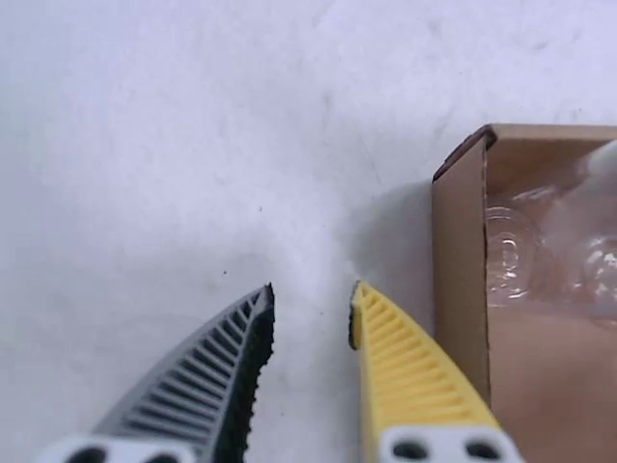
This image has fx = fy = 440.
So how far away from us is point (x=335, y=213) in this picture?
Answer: ~15.8 cm
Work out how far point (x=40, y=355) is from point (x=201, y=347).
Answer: ~7.8 cm
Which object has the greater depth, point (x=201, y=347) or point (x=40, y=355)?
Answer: Point (x=40, y=355)
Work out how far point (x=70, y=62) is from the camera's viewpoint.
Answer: ~15.9 cm
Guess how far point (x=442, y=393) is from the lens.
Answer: ~9.0 cm
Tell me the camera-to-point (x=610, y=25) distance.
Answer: ~17.5 cm
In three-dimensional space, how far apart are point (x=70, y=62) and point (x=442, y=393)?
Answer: ~16.1 cm
